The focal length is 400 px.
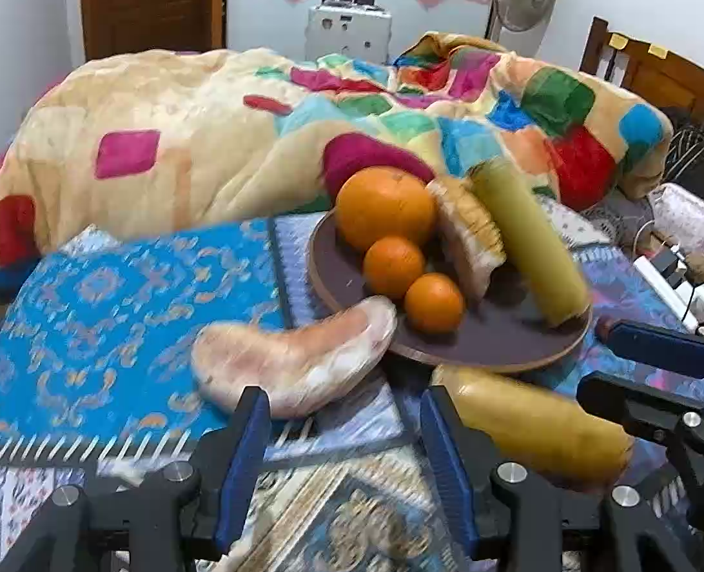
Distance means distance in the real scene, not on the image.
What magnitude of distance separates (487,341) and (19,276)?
61.0 centimetres

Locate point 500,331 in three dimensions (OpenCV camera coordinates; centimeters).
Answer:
(9.0, 2.7, 22.7)

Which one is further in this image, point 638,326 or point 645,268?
point 645,268

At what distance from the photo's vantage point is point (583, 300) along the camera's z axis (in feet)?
0.675

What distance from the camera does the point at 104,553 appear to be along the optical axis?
5.4cm

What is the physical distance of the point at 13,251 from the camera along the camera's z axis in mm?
418

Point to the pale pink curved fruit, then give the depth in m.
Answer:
(296,354), 0.182 m

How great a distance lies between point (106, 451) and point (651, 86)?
1.734m

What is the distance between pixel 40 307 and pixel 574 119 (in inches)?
32.16

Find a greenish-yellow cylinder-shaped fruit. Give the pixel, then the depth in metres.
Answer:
[528, 244], 0.216 metres

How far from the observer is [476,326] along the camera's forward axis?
0.231 meters

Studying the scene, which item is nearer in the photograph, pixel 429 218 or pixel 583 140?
pixel 429 218

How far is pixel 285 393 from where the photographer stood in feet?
0.553

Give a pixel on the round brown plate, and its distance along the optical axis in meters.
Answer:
(481, 347), 0.214 meters

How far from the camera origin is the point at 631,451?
14.0cm

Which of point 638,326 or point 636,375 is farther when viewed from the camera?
point 636,375

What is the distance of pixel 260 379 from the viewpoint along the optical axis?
0.174 meters

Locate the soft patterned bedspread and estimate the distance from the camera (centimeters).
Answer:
(139, 305), 22.9 centimeters

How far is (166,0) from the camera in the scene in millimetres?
1750

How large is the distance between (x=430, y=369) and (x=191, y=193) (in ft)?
1.181

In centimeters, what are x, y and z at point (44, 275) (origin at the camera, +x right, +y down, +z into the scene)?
(-23.8, -1.0, 23.9)
